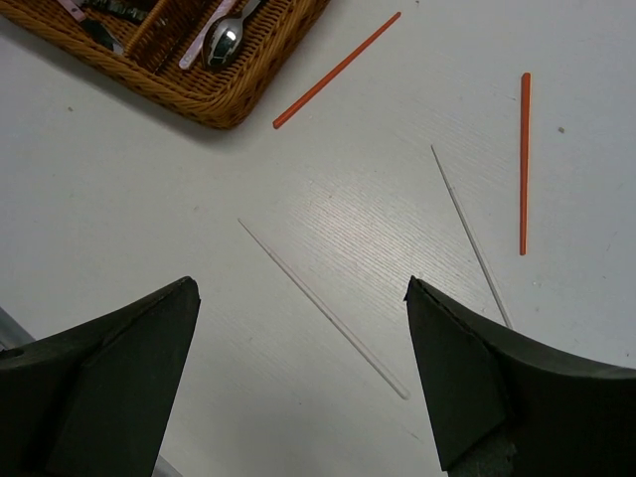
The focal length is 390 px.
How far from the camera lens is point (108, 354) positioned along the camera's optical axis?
8.6 cm

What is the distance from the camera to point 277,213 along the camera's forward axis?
39.3 cm

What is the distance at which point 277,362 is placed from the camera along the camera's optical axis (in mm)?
364

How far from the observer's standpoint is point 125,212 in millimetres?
409

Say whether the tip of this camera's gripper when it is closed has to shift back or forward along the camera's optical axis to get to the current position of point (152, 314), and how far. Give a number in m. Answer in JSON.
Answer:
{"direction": "back", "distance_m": 0.041}

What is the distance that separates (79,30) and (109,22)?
1.47 inches

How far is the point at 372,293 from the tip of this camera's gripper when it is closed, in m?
0.228

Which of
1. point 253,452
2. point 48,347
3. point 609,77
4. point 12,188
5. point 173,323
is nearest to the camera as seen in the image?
point 48,347

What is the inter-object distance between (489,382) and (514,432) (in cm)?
1.1

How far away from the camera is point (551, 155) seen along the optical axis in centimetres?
37.9

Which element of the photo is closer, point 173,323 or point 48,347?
point 48,347

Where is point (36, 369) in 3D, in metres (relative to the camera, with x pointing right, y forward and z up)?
(-0.047, 0.064, -0.021)

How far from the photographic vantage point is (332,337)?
364mm

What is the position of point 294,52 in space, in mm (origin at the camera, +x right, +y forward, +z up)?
(-26, 429, 213)

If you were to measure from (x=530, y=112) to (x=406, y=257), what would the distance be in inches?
7.71

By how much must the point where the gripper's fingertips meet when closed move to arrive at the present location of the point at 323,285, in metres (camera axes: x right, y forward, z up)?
(0.011, 0.225, -0.023)

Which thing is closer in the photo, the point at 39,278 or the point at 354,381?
the point at 354,381

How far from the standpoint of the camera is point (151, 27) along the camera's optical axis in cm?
38.8

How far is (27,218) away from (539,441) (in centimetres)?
50.5

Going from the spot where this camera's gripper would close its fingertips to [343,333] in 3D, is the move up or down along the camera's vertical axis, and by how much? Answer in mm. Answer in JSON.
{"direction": "down", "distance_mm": 66}

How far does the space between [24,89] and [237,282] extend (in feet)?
1.154

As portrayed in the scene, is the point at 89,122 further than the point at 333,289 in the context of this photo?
Yes

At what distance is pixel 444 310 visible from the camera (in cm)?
10.9

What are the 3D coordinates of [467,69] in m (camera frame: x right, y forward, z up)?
(0.157, 0.405, 0.184)

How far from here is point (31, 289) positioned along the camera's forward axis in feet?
1.319

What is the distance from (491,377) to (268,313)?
309 millimetres

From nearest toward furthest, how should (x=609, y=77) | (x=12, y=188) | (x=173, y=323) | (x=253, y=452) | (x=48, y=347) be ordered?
(x=48, y=347), (x=173, y=323), (x=253, y=452), (x=609, y=77), (x=12, y=188)
